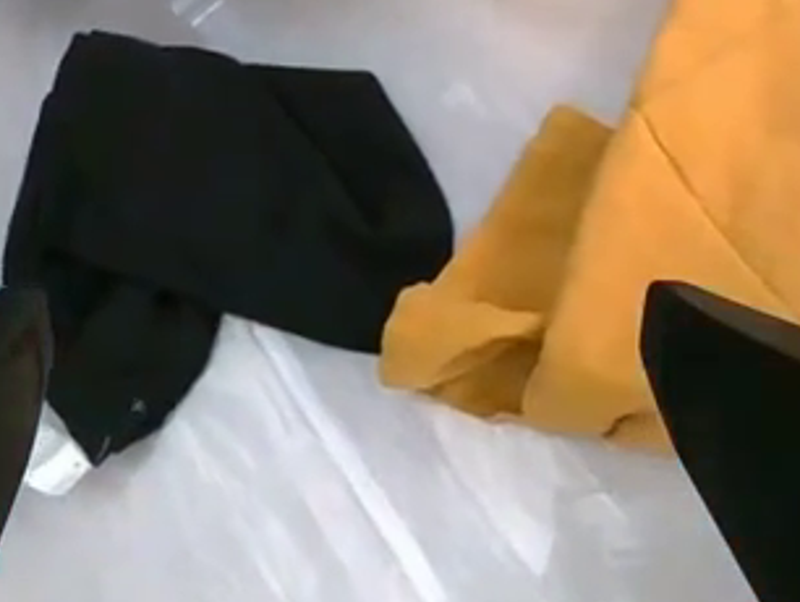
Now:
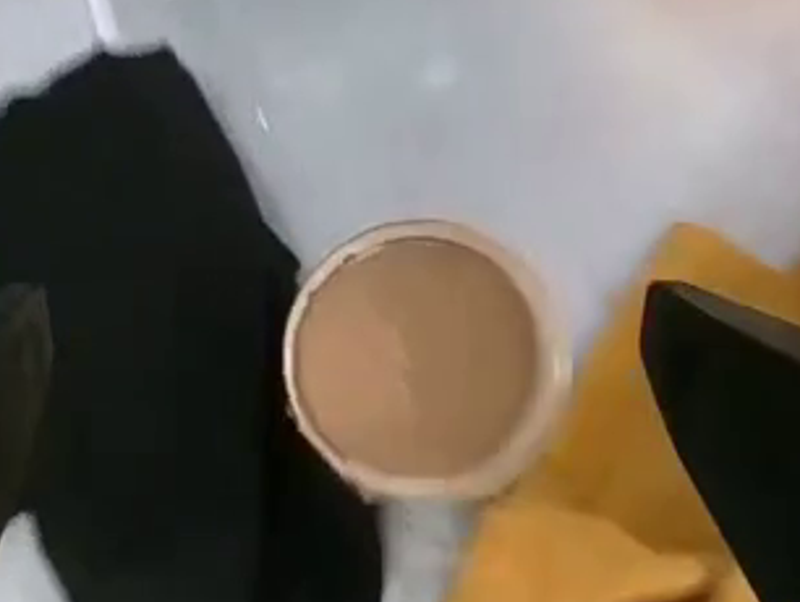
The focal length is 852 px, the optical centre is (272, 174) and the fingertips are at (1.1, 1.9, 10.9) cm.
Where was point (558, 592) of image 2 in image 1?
[447, 339]
